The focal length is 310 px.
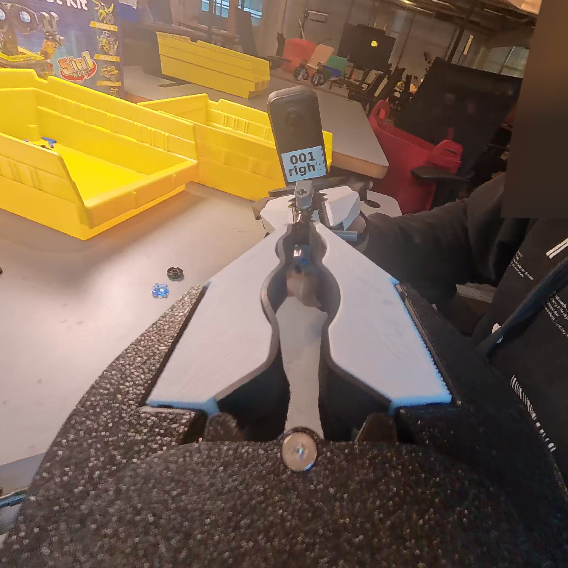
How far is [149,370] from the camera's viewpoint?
7.5cm

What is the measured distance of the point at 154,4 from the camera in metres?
2.496

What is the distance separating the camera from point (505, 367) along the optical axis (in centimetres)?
23.2

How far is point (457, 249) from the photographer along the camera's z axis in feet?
1.183

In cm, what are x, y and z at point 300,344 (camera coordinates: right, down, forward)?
(1.9, 5.6, 30.3)

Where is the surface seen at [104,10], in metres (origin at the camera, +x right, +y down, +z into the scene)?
(-0.300, -0.465, 0.501)

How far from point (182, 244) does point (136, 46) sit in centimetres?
79.7

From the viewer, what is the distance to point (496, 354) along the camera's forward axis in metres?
0.245

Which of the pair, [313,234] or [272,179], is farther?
[272,179]

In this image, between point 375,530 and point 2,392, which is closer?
point 375,530

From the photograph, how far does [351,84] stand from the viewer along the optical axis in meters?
3.755

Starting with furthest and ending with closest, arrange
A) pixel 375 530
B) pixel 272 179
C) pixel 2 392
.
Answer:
pixel 272 179, pixel 2 392, pixel 375 530

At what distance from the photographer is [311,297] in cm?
26.7

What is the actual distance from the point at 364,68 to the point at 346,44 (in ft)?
1.543

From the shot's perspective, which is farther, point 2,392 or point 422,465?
point 2,392

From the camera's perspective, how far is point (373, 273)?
9.9cm

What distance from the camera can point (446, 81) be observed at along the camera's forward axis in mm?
1133

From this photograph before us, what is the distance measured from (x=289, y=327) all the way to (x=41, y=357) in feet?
0.652

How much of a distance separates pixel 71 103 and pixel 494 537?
0.642 meters

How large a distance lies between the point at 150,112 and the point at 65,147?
184mm

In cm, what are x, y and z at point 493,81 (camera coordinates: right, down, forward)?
(77.8, -75.5, 100.3)

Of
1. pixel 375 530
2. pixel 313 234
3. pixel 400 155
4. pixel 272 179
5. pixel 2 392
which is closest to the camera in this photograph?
pixel 375 530

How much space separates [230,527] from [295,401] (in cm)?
21.9
